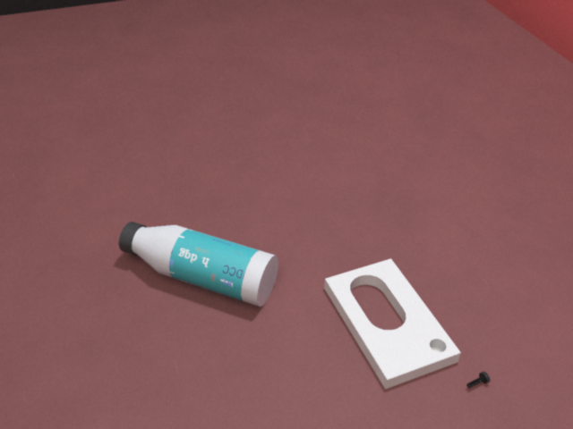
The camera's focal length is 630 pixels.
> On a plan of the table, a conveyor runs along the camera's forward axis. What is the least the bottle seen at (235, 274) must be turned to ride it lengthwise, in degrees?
About 68°
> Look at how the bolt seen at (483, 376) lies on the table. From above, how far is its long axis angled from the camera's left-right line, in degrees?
About 28°
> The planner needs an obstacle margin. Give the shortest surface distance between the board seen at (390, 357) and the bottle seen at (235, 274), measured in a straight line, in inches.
About 2 inches
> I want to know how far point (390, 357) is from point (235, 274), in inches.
About 6 inches
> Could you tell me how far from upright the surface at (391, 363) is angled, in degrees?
About 90°
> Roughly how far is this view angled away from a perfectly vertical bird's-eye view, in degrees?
About 48°
